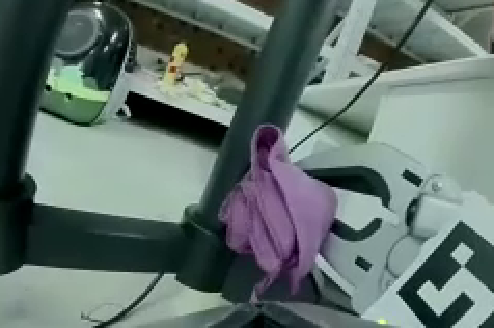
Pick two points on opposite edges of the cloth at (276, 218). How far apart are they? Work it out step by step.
Actual size ~ 7.8 cm
Edges: (227, 198), (325, 238)
Apparent size = sqrt((325 - 227)**2 + (238 - 198)**2) = 106 px
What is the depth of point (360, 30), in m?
1.310
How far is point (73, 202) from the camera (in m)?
0.487
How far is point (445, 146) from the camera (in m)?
0.378
